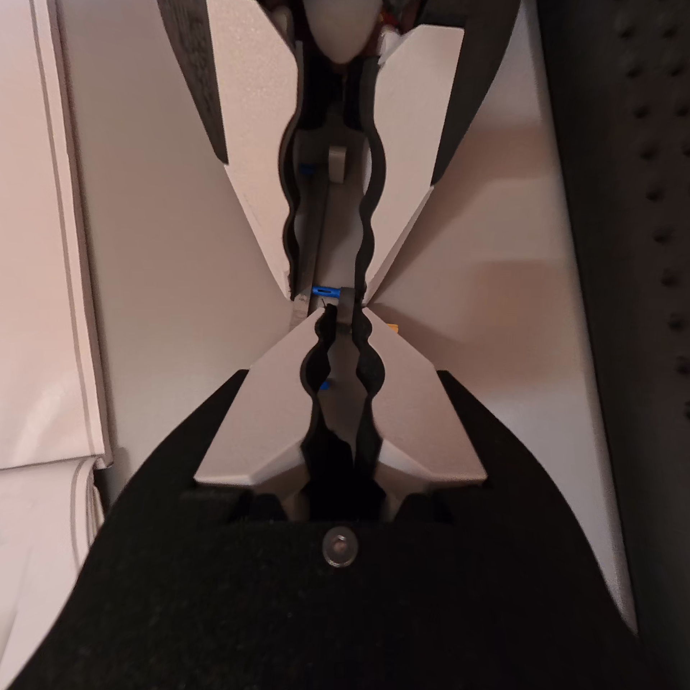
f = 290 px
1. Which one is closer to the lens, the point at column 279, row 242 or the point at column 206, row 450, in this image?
The point at column 206, row 450
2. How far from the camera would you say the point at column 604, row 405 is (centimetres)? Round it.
15 cm
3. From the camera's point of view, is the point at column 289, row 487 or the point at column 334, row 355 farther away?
The point at column 334, row 355
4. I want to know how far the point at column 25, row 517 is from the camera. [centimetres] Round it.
13 cm
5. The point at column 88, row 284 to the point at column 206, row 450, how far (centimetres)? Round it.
14 cm
